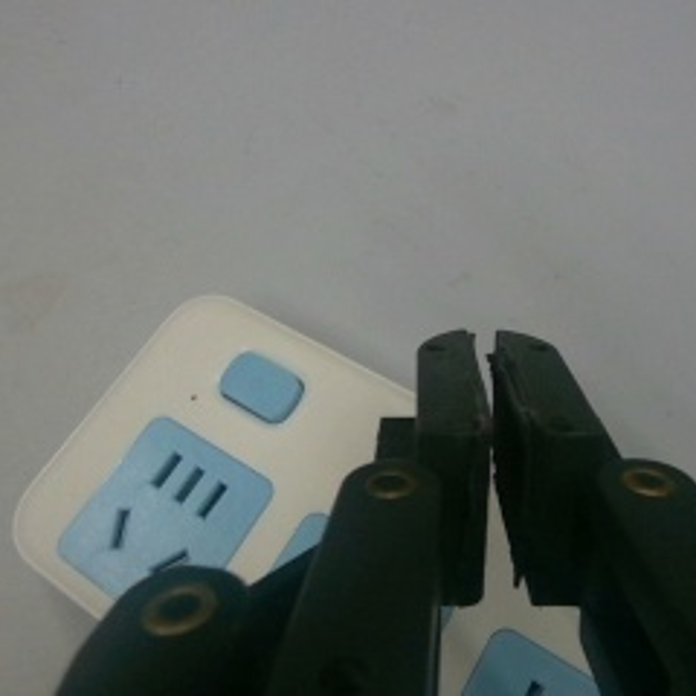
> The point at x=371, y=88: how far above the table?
Around 0.0 centimeters
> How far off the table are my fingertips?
Around 5.0 centimeters
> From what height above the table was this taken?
Around 15.4 centimeters
